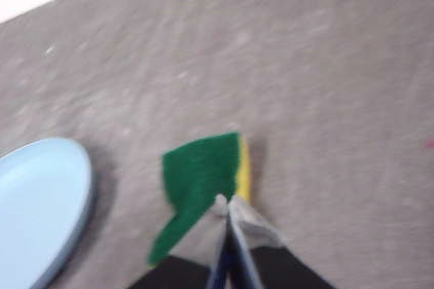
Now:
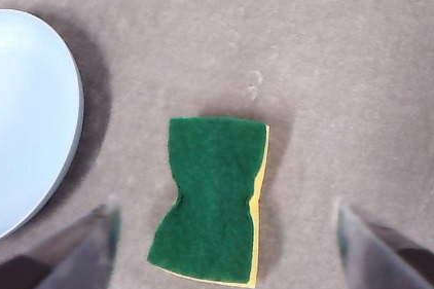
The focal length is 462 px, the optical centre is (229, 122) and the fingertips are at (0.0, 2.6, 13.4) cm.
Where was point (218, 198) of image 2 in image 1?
[205, 191]
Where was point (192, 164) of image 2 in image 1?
[181, 174]
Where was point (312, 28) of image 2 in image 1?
[269, 85]
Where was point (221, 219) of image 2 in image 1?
[208, 207]
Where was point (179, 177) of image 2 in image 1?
[171, 187]
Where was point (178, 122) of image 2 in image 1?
[169, 154]
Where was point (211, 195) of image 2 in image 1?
[198, 190]
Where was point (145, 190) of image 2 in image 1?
[146, 235]
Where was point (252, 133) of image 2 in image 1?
[229, 140]
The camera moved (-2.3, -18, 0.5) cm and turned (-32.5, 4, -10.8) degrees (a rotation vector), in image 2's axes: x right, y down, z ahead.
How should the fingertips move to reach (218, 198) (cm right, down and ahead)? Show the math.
In image 1: (205, 191)
Lens distortion: small
Without the rotation = (205, 191) rotated by (32.5, -4, 10.8) degrees = (181, -93)
Disparity in y = -93 − 198 = -291 px
Pixels from centre = -93 − 122 = -215 px
Depth = (focal length × move down − pixels from centre × move ahead) / disparity = (462 × (-18) − (-215) × 0.5) / (-291) = (-8316 − (-107.5)) / (-291) = -8208.5 / (-291) = 28.2 cm
Right of the camera = (x − centre x) × depth / focal length = (218 − 229) × 28.2 / 462 = -0.7 cm
Down from the camera = (y − centre y) × depth / focal length = (198 − 122) × 28.2 / 462 = 4.6 cm
From the fingertips = (right, down, depth) − fingertips = (-0.7, 4.6, 28.2) − (0.0, 2.6, 13.4) = (-0.7, 2.0, 14.8) cm
Between the fingers? no
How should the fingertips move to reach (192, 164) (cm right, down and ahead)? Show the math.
In image 1: (181, 174)
Lens distortion: small
Without the rotation = (181, 174) rotated by (32.5, -4, 10.8) degrees = (157, -119)
Disparity in y = -119 − 164 = -283 px
Pixels from centre = -119 − 122 = -241 px
Depth = (focal length × move down − pixels from centre × move ahead) / disparity = (462 × (-18) − (-241) × 0.5) / (-283) = (-8316 − (-120.5)) / (-283) = -8195.5 / (-283) = 29.0 cm
Right of the camera = (x − centre x) × depth / focal length = (192 − 229) × 29.0 / 462 = -2.3 cm
Down from the camera = (y − centre y) × depth / focal length = (164 − 122) × 29.0 / 462 = 2.6 cm
From the fingertips = (right, down, depth) − fingertips = (-2.3, 2.6, 29.0) − (0.0, 2.6, 13.4) = (-2.3, 0.0, 15.6) cm
Between the fingers? no
